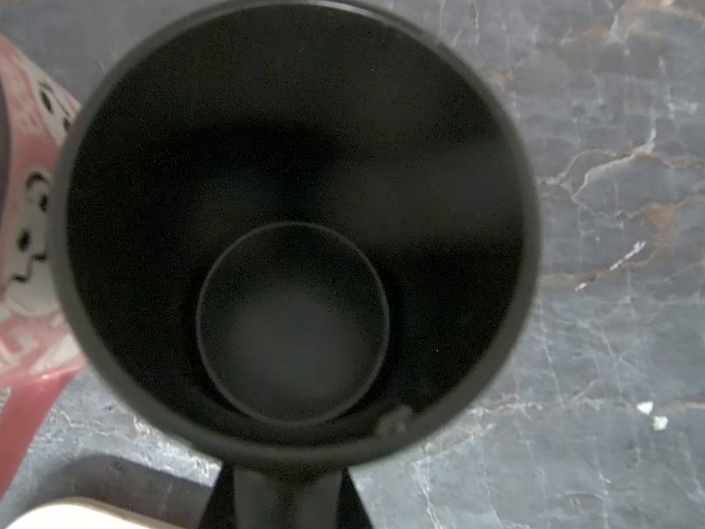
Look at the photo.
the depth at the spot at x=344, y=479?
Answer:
The range from the camera to the spot at x=344, y=479 is 3.3 inches.
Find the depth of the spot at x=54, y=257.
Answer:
The camera's distance to the spot at x=54, y=257 comes out to 2.4 inches.
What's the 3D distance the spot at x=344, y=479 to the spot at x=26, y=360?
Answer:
The vector from the spot at x=344, y=479 to the spot at x=26, y=360 has a length of 3.1 inches.
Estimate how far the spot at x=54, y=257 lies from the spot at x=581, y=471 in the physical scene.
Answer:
The segment joining the spot at x=581, y=471 and the spot at x=54, y=257 has a length of 8.1 inches.
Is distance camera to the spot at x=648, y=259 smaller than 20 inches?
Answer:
yep
